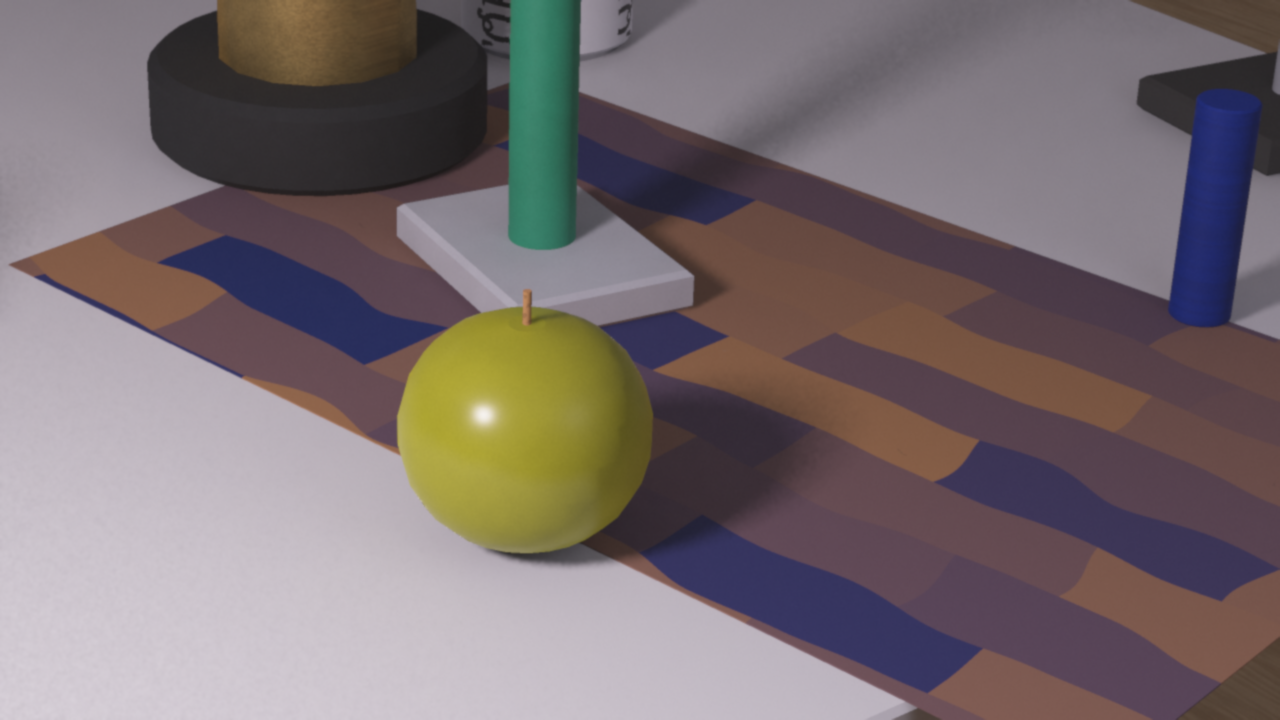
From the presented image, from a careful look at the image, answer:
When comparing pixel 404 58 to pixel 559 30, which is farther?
pixel 404 58

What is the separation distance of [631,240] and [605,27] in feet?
0.721

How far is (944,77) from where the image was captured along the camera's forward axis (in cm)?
112.2

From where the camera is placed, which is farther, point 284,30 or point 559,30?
point 284,30

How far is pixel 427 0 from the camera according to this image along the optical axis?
1.188 m

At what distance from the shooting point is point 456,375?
28.86 inches

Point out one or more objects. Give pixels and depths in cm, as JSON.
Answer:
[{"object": "cylinder", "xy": [1214, 207], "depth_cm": 89.1}]

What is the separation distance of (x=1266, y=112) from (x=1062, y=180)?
0.095 metres

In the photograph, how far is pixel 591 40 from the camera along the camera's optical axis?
111.9cm

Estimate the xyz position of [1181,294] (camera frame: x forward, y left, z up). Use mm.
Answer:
(910, -186, 23)

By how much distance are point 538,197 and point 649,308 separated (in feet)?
0.177

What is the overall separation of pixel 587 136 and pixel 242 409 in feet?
0.847

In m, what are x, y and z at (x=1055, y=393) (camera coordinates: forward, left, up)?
(0.864, -0.136, -0.011)

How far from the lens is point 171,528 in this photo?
0.771 meters

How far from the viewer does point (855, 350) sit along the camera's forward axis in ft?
2.911

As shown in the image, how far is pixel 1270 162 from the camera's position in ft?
3.379

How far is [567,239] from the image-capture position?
91.8cm

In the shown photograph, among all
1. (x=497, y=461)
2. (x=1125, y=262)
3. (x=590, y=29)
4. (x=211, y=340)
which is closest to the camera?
(x=497, y=461)
